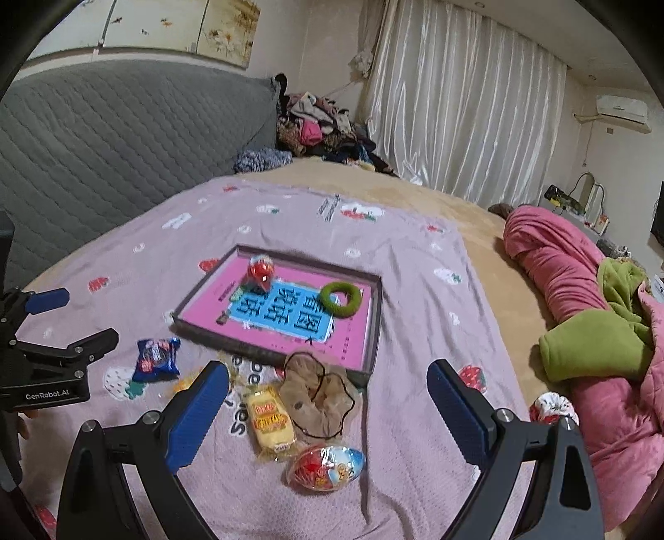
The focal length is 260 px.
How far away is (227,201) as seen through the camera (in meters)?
0.732

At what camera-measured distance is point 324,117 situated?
1653 mm

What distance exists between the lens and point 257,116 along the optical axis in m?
1.245

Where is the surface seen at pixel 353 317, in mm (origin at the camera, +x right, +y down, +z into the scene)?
(40, 46, 427)

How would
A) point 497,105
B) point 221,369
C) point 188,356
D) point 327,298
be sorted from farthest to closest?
point 497,105
point 327,298
point 188,356
point 221,369

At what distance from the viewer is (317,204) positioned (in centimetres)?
81.1

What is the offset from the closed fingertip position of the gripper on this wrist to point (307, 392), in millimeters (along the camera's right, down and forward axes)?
(-26, 75, 134)

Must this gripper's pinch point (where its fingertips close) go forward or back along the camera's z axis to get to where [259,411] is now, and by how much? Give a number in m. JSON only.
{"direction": "forward", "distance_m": 0.117}

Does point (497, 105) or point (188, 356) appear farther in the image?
point (497, 105)

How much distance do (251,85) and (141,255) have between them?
136.9cm

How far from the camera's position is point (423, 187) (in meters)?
1.420

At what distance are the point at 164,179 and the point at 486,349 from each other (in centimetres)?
110.9

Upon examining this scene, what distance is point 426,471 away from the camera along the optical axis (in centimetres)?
22.3

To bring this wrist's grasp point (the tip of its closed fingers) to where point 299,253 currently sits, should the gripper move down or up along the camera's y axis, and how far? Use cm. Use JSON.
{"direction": "up", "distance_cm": 11.6}

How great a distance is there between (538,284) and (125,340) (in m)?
1.048

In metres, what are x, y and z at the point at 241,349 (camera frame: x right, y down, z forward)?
(-0.123, 0.082, 0.333)

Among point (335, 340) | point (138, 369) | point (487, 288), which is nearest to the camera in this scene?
point (138, 369)

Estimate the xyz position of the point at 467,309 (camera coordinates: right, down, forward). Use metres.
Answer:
(0.293, 0.041, 0.485)

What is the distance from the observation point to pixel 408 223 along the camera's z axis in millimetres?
806

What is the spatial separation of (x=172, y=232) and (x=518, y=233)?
1063mm

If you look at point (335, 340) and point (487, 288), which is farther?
point (487, 288)

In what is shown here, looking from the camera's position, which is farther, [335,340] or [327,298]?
[327,298]

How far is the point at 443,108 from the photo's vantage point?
1.826 meters

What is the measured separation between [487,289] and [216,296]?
628 mm

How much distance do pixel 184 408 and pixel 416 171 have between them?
8.583 ft

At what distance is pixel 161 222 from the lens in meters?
0.583

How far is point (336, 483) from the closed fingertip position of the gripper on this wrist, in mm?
149
